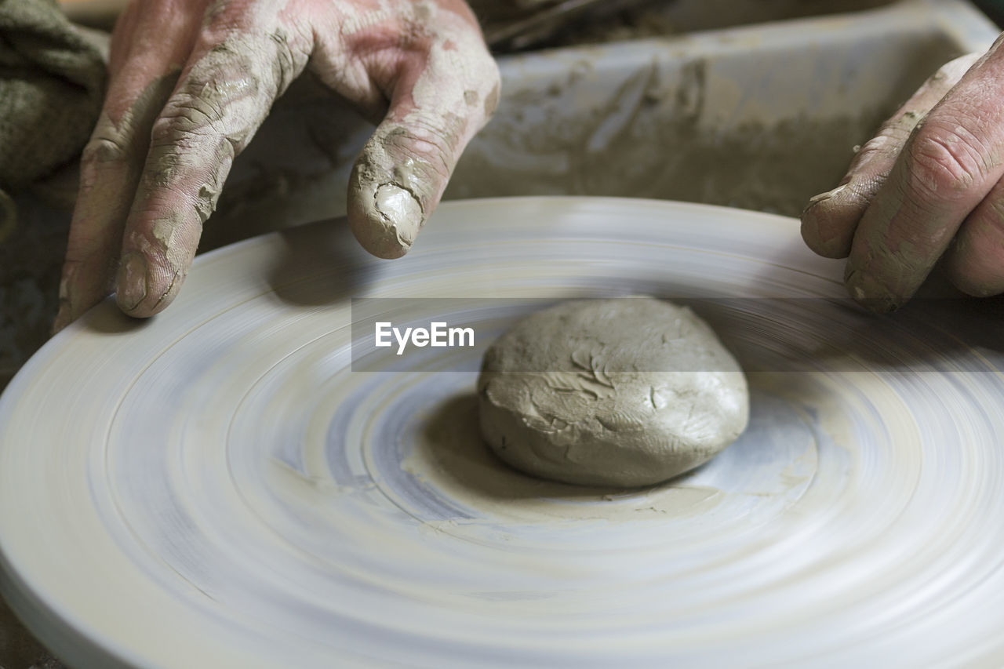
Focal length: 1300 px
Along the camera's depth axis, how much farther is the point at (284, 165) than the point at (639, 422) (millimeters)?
177
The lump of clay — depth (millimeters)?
401
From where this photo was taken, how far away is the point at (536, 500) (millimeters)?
394
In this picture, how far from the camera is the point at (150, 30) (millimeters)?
464
